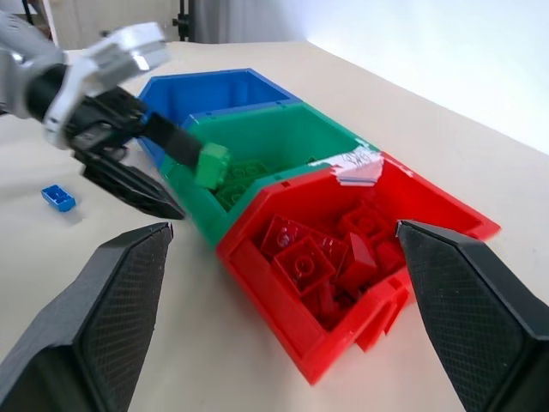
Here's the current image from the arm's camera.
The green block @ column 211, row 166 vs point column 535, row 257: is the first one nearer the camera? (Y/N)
Y
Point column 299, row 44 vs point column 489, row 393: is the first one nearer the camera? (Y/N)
N
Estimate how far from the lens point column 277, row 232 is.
~0.255m
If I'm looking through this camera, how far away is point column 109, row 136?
~0.239m
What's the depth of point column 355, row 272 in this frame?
~0.247m
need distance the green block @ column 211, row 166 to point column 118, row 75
~0.089m
